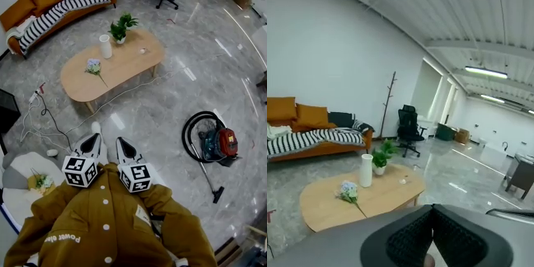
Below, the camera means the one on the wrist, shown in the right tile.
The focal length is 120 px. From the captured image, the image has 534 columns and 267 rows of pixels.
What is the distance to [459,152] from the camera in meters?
3.83

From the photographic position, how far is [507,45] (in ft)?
5.16

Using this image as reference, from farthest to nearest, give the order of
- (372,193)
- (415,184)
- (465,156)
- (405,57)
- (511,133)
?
(511,133), (465,156), (405,57), (415,184), (372,193)

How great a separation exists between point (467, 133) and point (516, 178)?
11.767 feet

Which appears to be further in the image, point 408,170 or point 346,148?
point 346,148

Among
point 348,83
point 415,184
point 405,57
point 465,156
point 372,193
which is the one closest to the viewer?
point 372,193

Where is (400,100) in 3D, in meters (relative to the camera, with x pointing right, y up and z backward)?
(-0.004, 0.855, -3.282)

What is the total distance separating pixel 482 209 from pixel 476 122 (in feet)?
15.49

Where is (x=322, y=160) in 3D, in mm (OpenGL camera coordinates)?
(-1234, -393, -1869)

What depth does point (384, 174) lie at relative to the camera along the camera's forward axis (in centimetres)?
112.6

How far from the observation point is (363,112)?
2688mm

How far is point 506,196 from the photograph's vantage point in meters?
1.63

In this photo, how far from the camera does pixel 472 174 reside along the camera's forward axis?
2.37 metres

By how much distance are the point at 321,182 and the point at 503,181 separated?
342.7cm

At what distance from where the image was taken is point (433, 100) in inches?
174.19

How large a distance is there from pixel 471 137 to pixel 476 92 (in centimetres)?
212.7

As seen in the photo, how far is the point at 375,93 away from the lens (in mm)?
2718

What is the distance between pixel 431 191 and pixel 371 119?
6.578ft

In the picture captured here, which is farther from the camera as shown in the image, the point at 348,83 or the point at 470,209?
the point at 348,83

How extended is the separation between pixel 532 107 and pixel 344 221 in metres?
6.50

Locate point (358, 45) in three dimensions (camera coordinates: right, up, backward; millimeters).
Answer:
(-841, 1594, -2089)

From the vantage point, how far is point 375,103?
280.7 centimetres

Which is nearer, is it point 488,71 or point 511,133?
point 488,71
